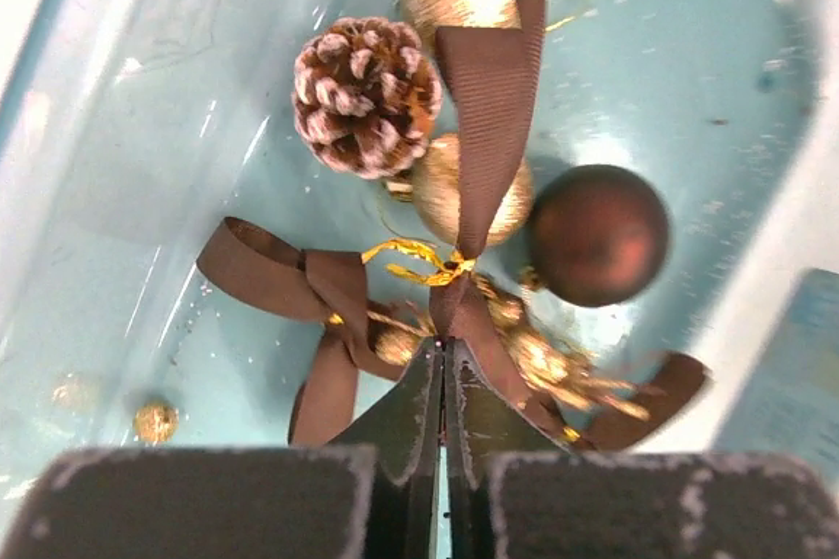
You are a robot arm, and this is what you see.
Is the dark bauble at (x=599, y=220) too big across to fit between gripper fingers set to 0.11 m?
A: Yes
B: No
B: No
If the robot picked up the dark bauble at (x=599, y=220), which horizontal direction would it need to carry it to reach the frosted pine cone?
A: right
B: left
B: left
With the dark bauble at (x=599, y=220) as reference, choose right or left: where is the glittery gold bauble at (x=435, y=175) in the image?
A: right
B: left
B: left
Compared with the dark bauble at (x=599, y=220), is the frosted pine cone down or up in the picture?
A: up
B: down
A: up
